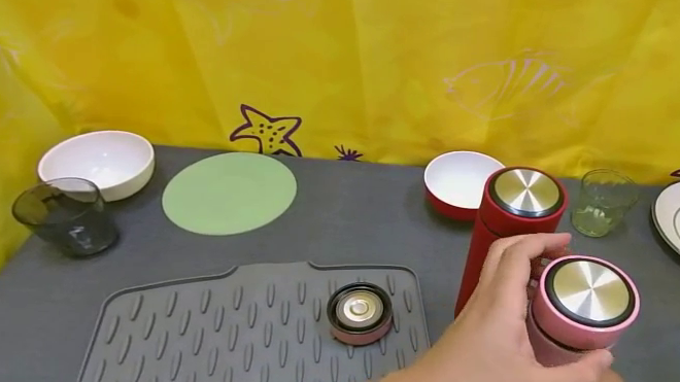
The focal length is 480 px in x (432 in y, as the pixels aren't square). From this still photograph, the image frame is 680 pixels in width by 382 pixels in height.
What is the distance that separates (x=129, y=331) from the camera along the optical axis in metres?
0.528

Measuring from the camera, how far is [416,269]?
564 millimetres

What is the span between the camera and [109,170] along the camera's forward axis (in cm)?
68.9

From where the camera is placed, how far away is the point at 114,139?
2.228 ft

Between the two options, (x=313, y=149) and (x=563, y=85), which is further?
(x=313, y=149)

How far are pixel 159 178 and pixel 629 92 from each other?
2.013 ft

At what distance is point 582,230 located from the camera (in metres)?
0.582

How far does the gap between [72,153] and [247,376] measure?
0.388 metres

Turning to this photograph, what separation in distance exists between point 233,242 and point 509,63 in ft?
1.302

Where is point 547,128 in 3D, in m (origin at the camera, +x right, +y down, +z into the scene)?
(0.277, -0.097, 0.614)

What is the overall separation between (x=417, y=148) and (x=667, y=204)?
361 mm

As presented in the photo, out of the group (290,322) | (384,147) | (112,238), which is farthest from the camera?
(384,147)

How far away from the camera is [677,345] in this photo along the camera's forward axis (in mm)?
448

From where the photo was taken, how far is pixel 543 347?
0.288 m

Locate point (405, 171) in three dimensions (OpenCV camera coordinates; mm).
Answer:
(93, -31, 688)

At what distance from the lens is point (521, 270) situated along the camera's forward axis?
280mm

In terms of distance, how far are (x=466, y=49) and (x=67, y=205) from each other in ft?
1.557

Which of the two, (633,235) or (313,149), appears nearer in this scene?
(633,235)

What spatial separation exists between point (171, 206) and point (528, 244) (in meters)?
0.486

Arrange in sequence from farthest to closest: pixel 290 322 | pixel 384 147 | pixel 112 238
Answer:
1. pixel 384 147
2. pixel 112 238
3. pixel 290 322

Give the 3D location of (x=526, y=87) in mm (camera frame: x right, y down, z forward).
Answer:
(225, -144, 561)

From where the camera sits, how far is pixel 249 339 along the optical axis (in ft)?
1.666
